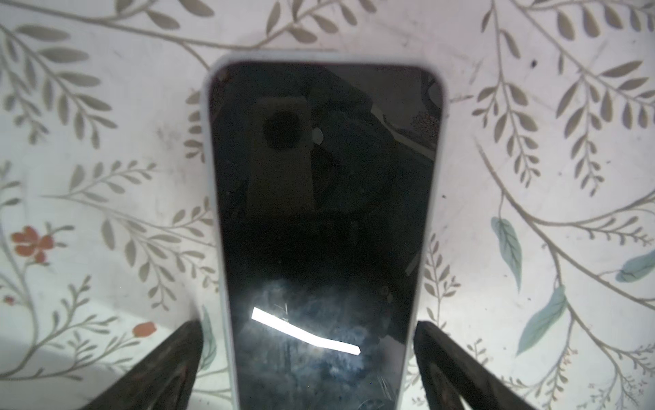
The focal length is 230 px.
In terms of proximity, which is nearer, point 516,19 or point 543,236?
point 516,19

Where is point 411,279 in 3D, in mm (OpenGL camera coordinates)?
(42, -30, -95)

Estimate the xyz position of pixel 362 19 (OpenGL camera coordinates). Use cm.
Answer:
(1.5, 5.1, -6.8)

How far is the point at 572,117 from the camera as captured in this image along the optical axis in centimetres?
8.2

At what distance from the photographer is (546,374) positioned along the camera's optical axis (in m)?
0.12

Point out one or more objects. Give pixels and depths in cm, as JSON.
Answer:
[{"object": "phone", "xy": [319, 199], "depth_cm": 8.2}, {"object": "pale case", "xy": [205, 141], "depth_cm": 7.4}]

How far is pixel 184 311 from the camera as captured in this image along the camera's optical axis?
3.63 inches

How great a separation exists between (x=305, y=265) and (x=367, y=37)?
0.244ft

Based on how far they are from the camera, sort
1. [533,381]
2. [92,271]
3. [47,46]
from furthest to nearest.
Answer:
1. [533,381]
2. [92,271]
3. [47,46]

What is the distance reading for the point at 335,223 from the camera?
3.34 inches

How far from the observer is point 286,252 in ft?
0.28

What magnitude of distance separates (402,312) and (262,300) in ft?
0.20

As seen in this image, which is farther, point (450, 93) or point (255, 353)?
point (255, 353)

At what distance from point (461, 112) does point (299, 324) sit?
0.10 m

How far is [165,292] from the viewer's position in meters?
0.09

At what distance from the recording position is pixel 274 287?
9.0 centimetres

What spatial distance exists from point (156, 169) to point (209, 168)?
1.7cm

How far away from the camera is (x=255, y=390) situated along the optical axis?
0.10 m
